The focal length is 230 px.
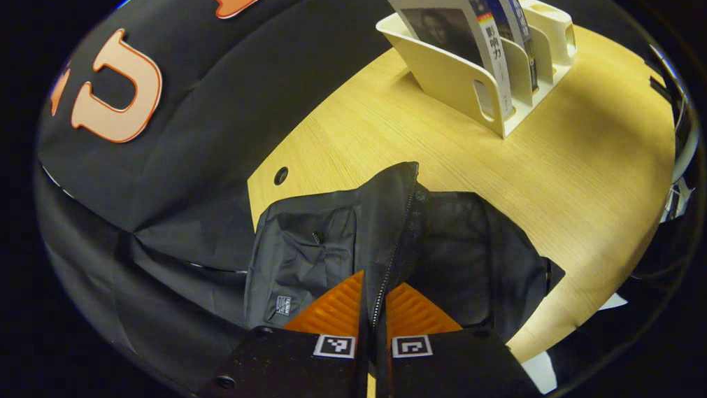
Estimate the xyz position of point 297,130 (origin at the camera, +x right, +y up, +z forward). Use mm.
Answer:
(-171, 231, 629)

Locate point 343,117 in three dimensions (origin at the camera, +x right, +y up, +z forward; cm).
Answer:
(-2.9, 23.1, 52.9)

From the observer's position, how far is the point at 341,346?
0.06 metres

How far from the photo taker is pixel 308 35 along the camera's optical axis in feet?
1.33

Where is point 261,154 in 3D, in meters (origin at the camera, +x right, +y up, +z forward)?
(-0.299, 0.159, 0.664)

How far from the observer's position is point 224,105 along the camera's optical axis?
46.4 centimetres

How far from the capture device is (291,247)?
0.35m

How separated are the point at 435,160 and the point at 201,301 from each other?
32.83 inches

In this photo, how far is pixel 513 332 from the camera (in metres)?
0.15

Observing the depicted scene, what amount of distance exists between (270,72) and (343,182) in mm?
374

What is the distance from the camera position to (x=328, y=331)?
0.08m

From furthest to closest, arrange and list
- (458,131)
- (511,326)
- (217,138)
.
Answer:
1. (217,138)
2. (458,131)
3. (511,326)

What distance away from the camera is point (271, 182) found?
0.60 metres

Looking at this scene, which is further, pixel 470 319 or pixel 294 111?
pixel 294 111

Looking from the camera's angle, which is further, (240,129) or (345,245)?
(240,129)

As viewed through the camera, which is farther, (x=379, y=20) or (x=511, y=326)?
(x=379, y=20)

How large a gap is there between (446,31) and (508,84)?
0.411 ft

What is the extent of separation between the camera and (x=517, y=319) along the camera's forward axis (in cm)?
16.0

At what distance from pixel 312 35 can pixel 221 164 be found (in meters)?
0.50

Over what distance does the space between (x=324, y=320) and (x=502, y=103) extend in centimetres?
36.2

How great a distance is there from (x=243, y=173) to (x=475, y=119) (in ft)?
2.25

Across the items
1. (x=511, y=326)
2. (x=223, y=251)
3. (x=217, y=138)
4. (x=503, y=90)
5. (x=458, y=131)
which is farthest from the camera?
(x=223, y=251)

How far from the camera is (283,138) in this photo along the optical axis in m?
0.66
